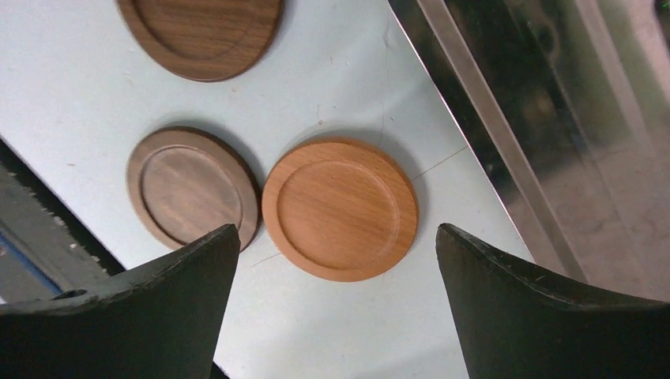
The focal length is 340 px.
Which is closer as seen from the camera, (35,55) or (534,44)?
(534,44)

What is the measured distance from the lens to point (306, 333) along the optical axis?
0.798 ft

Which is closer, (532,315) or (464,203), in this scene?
(532,315)

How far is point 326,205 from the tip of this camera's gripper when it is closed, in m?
0.044

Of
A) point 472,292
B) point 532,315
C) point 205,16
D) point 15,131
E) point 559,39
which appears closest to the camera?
point 532,315

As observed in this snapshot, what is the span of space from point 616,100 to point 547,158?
3.6 centimetres

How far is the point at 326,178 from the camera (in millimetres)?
186

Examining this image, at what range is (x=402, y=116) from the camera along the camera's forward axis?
0.170m

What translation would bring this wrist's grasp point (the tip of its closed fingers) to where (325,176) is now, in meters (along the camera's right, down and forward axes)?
(-0.006, -0.025, 0.036)

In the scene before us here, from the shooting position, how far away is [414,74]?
6.37 inches

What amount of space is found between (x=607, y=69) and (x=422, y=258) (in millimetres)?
127

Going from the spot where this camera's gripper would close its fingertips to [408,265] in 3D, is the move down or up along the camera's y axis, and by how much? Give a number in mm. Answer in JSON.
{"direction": "down", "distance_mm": 28}

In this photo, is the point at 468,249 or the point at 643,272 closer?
the point at 468,249

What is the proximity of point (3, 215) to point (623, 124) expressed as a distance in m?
0.397

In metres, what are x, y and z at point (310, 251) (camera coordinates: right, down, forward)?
(-0.017, 0.037, 0.206)

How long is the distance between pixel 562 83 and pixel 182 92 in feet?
0.628

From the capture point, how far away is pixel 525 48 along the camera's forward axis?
5.83 inches

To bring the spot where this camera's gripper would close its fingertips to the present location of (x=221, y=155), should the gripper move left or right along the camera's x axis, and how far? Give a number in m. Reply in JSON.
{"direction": "left", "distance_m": 0.066}

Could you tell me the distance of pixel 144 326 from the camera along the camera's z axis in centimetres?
7.8

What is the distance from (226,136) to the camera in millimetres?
194

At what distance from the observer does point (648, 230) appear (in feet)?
0.549

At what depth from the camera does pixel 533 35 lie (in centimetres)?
14.6

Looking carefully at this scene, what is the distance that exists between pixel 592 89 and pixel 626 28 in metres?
0.025

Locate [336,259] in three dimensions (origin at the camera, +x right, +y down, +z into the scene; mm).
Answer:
(-1, 41, 205)

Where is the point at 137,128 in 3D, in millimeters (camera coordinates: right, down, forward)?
(-121, -38, 204)

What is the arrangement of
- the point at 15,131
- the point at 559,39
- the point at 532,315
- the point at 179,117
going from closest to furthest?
the point at 532,315 < the point at 559,39 < the point at 179,117 < the point at 15,131

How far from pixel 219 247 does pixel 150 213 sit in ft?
0.407
